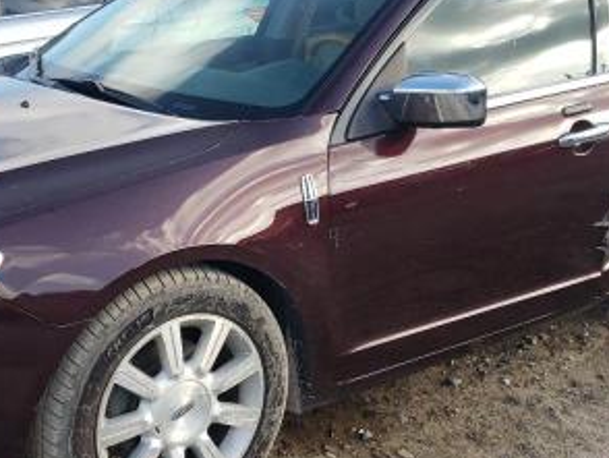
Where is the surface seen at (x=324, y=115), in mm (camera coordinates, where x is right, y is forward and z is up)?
(55, 3165, 329)

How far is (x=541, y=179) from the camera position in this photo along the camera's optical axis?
12.0 feet

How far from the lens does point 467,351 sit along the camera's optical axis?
371cm

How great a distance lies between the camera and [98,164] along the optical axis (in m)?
2.85

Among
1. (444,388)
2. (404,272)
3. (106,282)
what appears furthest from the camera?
(444,388)

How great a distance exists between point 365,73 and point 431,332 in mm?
854

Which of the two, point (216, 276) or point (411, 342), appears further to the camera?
point (411, 342)

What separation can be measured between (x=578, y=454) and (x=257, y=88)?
1575 millimetres

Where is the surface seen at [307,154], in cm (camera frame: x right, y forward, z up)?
(1, 308, 21)

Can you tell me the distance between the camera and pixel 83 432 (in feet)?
8.83

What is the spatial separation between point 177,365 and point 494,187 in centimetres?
125

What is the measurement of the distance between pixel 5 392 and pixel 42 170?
0.60 m

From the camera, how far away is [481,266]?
11.7 feet

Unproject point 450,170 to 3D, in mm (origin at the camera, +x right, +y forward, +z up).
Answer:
(445, 3392, 177)

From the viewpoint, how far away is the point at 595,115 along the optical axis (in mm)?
3853

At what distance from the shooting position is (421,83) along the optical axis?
3.15 m

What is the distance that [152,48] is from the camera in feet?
12.4

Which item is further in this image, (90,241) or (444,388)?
(444,388)

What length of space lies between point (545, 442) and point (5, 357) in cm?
194

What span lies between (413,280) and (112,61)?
132 cm

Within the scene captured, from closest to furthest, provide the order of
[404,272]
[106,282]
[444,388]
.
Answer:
[106,282]
[404,272]
[444,388]

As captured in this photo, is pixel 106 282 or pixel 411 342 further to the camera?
pixel 411 342

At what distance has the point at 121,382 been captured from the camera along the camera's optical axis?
9.05 ft
